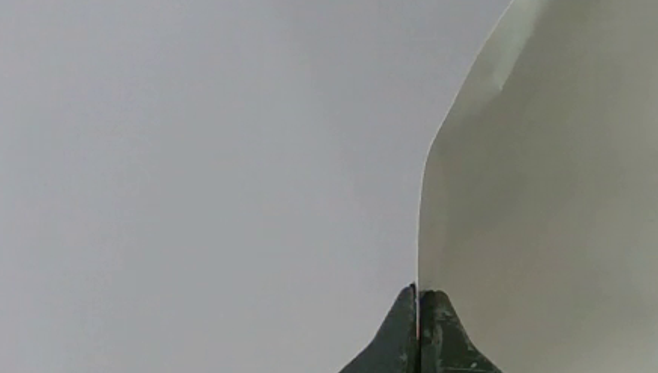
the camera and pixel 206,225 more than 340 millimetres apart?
yep

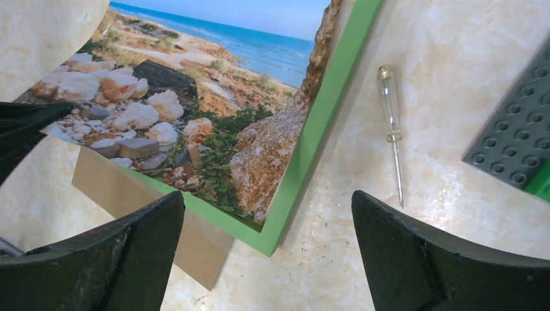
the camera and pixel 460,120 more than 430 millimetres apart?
nope

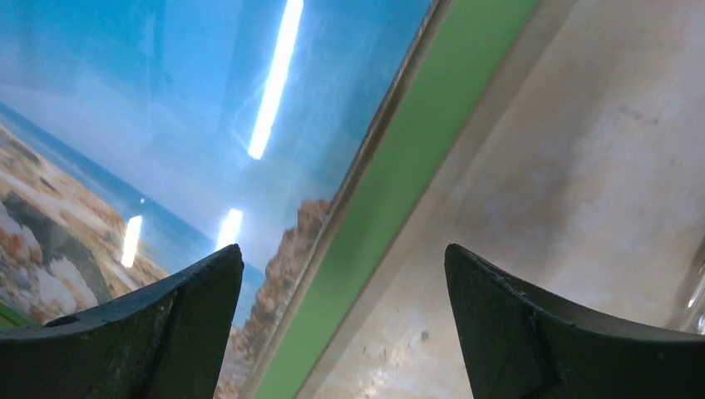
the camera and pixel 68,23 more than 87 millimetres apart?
yep

